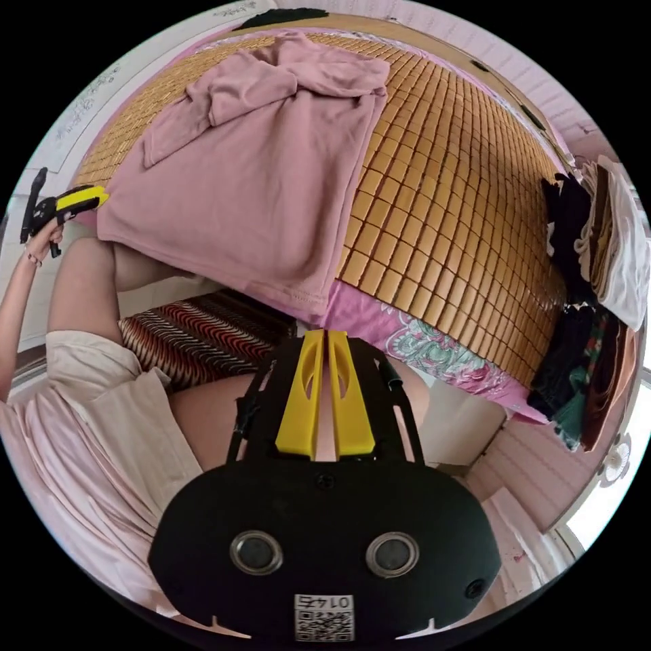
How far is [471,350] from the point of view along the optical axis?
9.44 inches

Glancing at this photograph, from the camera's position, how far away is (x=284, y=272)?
200 millimetres

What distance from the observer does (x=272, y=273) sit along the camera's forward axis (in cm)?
19.9
